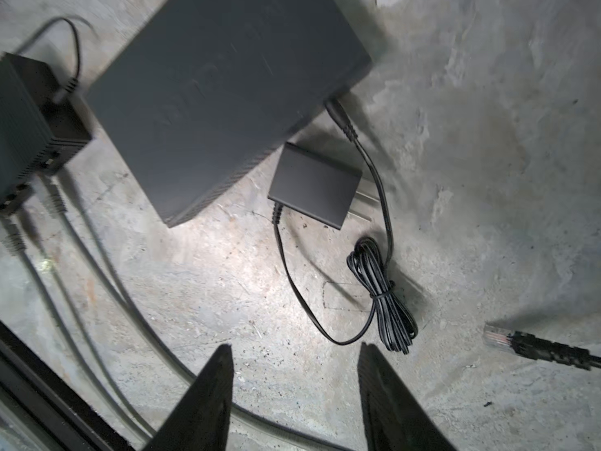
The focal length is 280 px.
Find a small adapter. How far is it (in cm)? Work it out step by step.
Position in the image: (314, 184)
Edges: (276, 171), (351, 201)
Span in pixels = sqrt((351 - 276)^2 + (201 - 171)^2) = 81 px
Physical span ≈ 4.7 cm
Depth = focal length * physical span / span in pixels = 280 * 4.7 / 81 = 16.2 cm
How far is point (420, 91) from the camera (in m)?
0.166
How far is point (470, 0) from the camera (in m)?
0.155
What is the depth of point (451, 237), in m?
0.173
